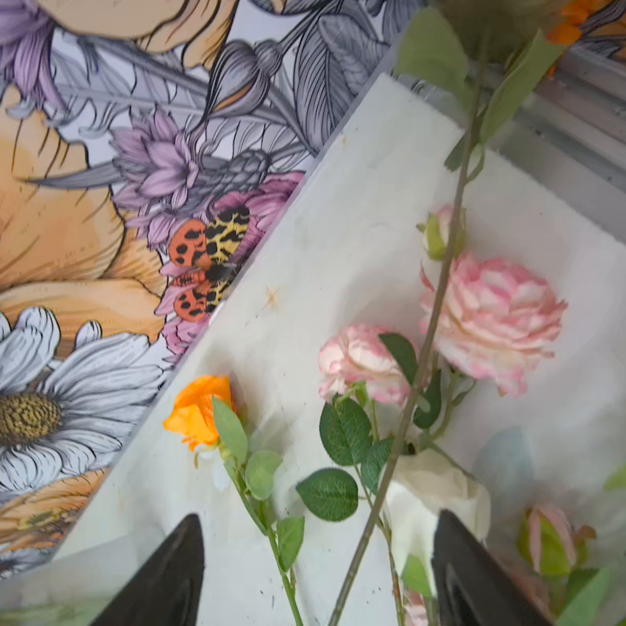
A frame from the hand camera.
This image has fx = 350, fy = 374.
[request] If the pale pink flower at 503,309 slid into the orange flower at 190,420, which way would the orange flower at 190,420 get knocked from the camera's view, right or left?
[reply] Left
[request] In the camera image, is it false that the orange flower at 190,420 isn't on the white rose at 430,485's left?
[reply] Yes
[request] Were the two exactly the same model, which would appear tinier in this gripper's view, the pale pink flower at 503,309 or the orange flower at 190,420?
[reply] The orange flower
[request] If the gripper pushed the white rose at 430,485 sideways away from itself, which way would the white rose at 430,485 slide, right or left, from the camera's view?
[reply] Right
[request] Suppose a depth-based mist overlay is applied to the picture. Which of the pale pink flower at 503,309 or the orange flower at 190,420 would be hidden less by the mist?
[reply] The pale pink flower
